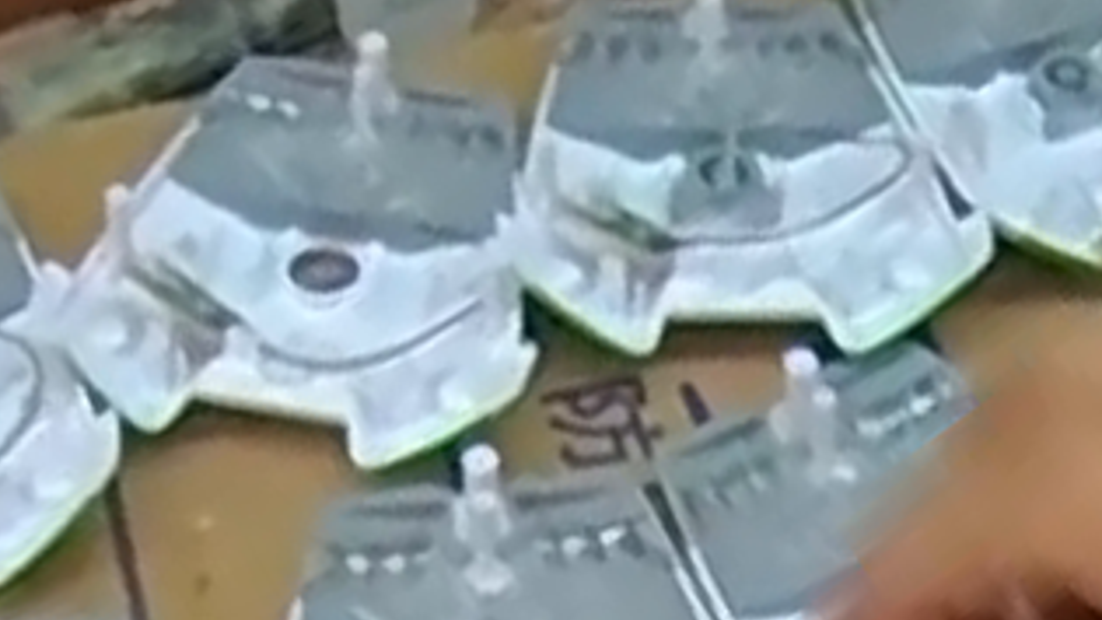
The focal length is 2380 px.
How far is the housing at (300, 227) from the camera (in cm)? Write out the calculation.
Edge pixels: (64, 340), (534, 343)
True size ~ 10.3 cm
Size in pixels = sqrt((534 - 64)**2 + (343 - 340)**2) = 470 px
Distance from the camera = focal length * true size / size in pixels = 2380 * 10.3 / 470 = 52.2 cm
